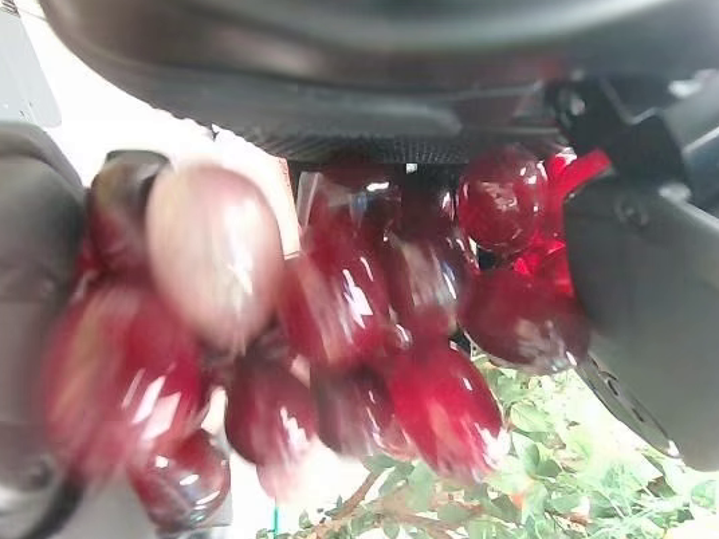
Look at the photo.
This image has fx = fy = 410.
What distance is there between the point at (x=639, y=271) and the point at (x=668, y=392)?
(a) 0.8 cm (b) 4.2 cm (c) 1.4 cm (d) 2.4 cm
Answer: (d)
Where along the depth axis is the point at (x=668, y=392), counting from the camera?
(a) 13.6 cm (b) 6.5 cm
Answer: (b)
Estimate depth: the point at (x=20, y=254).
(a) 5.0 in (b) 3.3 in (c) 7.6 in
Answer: (b)
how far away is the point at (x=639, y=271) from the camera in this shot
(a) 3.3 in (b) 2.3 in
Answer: (b)
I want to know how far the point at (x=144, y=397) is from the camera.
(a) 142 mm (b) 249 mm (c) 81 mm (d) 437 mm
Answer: (c)
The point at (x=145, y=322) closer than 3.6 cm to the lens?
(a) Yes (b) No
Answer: (b)
